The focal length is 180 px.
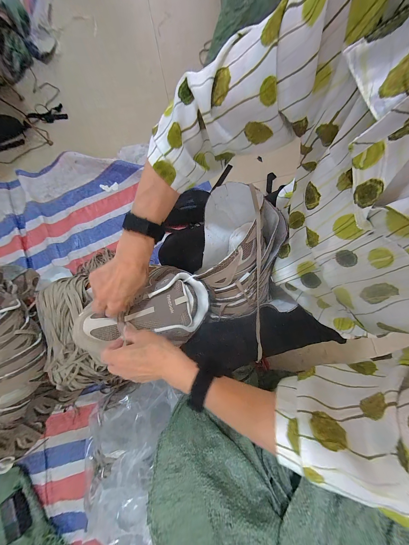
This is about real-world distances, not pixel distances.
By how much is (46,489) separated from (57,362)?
713 mm

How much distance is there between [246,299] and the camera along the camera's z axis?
0.35m

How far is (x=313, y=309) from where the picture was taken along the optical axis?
0.35 metres

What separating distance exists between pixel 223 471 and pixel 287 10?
0.61 meters

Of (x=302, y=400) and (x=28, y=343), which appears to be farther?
(x=28, y=343)

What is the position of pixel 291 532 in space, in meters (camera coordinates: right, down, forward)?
(0.132, 0.396, 0.280)

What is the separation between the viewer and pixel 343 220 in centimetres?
23.4

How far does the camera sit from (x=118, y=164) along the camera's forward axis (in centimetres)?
84.4

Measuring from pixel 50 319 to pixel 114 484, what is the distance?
0.39 m

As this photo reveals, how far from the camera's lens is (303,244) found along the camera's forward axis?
0.33 metres

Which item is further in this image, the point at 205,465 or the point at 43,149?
the point at 43,149

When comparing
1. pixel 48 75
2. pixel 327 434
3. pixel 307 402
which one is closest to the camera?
pixel 327 434

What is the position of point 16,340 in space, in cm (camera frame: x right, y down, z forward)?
(-41.4, 14.9, 40.5)

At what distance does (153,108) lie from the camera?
39.80 inches

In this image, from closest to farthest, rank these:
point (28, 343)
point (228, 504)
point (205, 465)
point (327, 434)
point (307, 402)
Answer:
point (327, 434)
point (307, 402)
point (228, 504)
point (205, 465)
point (28, 343)

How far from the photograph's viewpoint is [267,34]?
0.16 m

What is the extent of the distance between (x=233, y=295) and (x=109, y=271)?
218 mm

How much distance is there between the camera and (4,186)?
3.081ft

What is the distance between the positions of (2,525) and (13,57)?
207.7 cm

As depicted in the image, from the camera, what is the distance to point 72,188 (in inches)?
35.92

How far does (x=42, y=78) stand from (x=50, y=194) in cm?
63.2

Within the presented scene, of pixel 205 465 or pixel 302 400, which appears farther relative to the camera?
pixel 205 465

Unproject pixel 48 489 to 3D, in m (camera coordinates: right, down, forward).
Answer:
(-0.592, 0.825, 0.699)
